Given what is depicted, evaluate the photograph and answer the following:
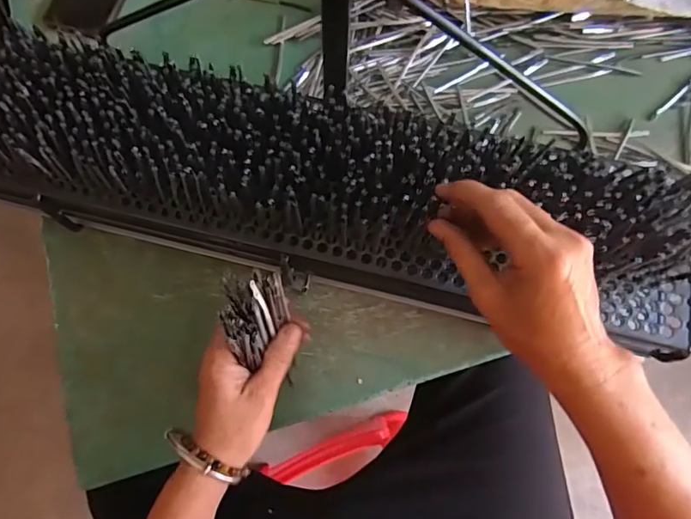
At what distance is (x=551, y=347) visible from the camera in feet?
0.90

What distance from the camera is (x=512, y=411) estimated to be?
500 mm

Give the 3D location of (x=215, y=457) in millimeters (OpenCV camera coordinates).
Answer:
(-89, 135, 329)

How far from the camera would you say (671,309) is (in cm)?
37.2

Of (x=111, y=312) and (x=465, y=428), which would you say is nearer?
(x=111, y=312)

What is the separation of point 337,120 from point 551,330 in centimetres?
20.7

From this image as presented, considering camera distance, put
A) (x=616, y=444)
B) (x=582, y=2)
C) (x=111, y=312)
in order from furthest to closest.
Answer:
(x=582, y=2)
(x=111, y=312)
(x=616, y=444)

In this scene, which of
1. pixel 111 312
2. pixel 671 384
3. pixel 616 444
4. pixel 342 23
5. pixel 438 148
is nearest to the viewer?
pixel 616 444

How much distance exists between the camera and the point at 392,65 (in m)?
0.51

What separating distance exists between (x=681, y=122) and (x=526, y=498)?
16.07 inches

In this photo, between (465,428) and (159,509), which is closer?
(159,509)

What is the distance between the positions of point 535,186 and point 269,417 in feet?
0.83

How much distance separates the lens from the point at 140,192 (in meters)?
0.38

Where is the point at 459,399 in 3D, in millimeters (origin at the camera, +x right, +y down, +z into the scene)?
(118, 146, 516)

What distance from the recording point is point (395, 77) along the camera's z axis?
0.51 meters

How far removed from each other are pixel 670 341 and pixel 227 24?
1.747ft

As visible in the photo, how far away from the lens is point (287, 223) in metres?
0.37

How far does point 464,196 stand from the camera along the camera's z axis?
0.28 metres

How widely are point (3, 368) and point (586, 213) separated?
1.16 metres

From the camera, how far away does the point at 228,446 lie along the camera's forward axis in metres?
0.33

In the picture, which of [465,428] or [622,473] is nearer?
[622,473]

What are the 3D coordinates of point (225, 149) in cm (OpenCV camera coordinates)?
(-8.9, -8.1, 34.7)

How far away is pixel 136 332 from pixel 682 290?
448 millimetres
